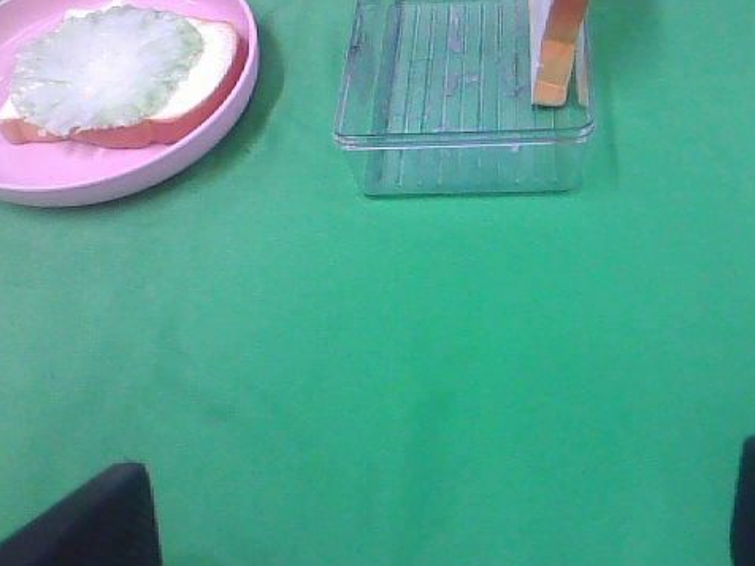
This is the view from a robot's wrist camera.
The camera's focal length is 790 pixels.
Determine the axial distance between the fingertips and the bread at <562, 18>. 33.0 cm
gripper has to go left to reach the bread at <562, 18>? nope
